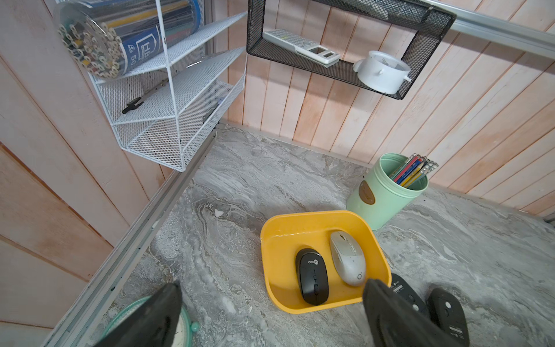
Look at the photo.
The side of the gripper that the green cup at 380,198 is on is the right.
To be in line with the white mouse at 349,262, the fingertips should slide 0.152 meters to the right.
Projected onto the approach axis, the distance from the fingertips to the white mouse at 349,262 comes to 0.207 meters.
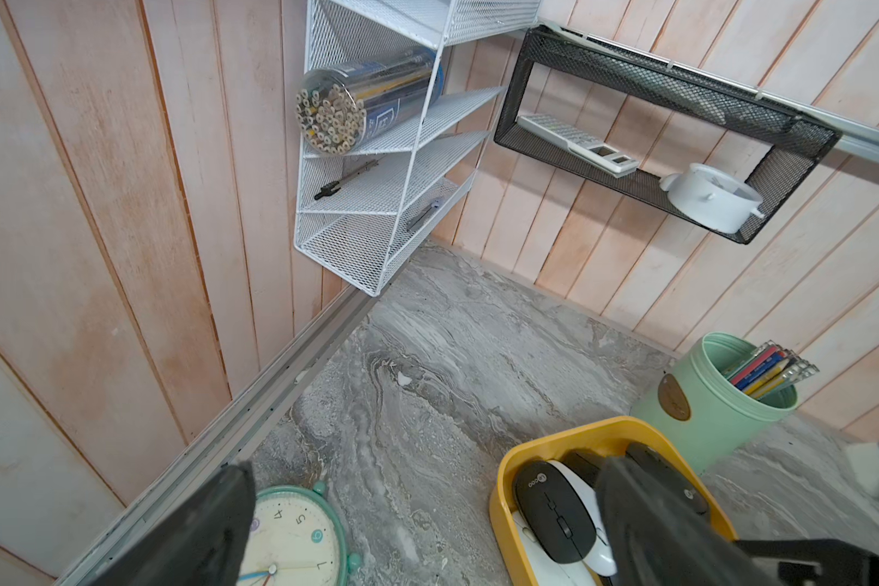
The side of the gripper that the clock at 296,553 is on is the left.
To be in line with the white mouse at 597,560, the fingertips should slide 0.162 meters to the right.
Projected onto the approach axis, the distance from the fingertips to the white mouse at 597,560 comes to 0.129 meters.
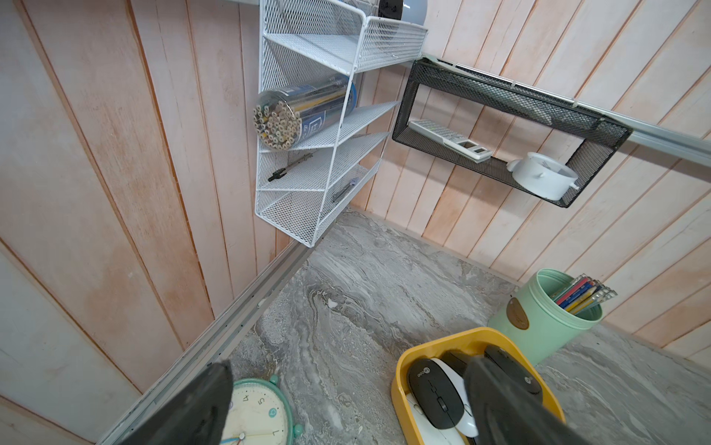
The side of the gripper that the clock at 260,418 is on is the left.
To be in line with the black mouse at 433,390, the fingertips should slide 0.124 meters to the right.
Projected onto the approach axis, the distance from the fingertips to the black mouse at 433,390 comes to 0.162 meters.
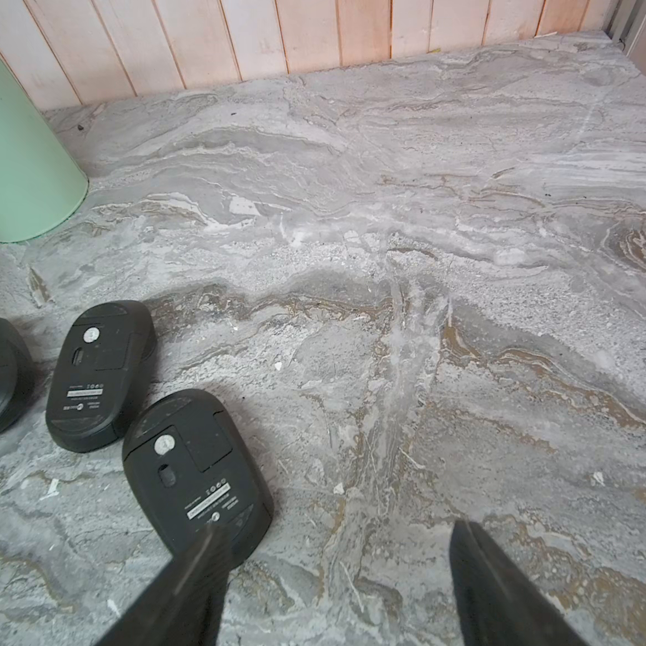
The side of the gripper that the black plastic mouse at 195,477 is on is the left.
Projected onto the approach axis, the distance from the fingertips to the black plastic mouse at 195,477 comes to 0.082 meters.
